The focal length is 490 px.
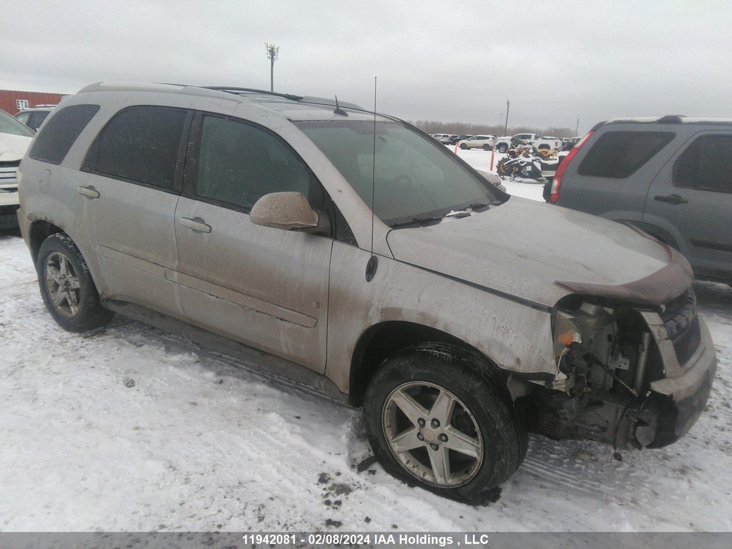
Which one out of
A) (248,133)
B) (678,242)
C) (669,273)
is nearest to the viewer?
(669,273)

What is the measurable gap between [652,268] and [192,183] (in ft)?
8.71

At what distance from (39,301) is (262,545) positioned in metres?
3.81

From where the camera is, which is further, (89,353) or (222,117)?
(89,353)

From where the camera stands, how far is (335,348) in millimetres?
2570

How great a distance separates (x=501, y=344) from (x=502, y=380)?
25 cm

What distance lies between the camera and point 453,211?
2881 mm

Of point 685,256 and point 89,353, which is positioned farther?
point 685,256

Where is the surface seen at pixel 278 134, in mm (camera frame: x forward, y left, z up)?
(2746, 492, 790)

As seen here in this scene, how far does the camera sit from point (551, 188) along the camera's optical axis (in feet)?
18.0

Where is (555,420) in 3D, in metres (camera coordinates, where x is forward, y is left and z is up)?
(2.23, -0.87, -0.67)

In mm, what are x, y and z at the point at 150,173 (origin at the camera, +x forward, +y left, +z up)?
(3252, 1444, 674)

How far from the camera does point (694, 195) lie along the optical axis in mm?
4652

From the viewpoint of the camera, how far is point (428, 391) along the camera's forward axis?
2.40 meters

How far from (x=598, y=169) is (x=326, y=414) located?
3983 mm

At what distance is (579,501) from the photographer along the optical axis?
2.43 metres

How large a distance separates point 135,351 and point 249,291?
1.57m

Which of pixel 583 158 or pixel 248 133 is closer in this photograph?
pixel 248 133

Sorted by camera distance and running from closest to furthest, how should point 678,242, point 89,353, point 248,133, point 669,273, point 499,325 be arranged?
point 499,325, point 669,273, point 248,133, point 89,353, point 678,242

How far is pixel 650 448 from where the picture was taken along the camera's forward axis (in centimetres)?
222

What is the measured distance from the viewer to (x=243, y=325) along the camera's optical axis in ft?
9.54

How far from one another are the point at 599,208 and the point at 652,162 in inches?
25.5

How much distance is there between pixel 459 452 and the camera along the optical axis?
92.1 inches
